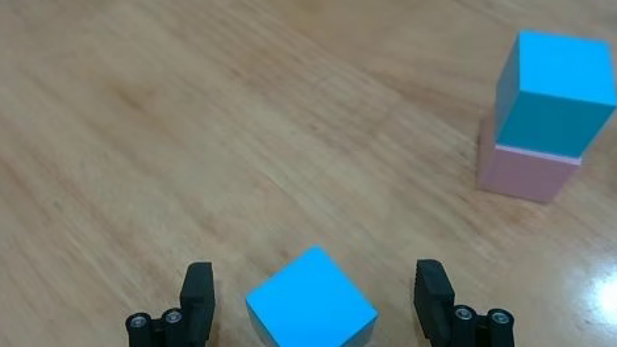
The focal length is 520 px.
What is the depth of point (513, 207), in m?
0.21
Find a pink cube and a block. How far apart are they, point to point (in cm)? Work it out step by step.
Pink cube: at (517, 172), depth: about 19.8 cm
Block: at (555, 90), depth: about 16.7 cm
Difference in the image plane: about 2.9 cm
Depth difference = 19.8 - 16.7 = 3.1 cm
Total distance = sqrt(difference in the image plane^2 + depth difference^2) = sqrt(2.9^2 + 3.1^2) = 4.2 cm
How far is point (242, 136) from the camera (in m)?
0.24
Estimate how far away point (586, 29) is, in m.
0.27
